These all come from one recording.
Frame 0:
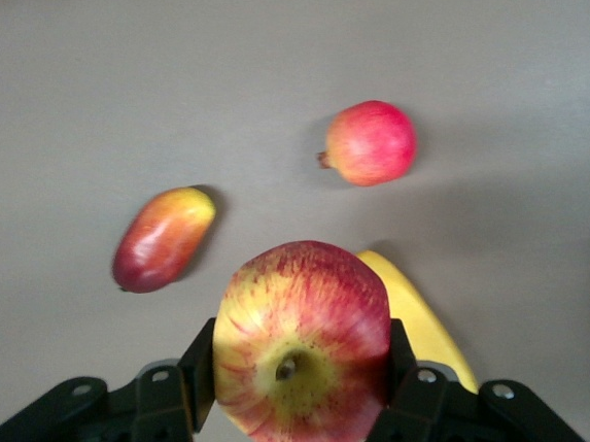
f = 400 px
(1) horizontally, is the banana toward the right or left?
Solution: right
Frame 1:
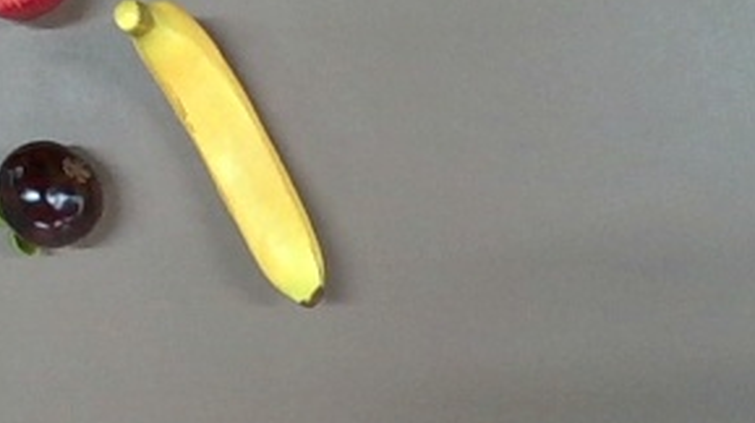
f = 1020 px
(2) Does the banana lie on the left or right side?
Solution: left
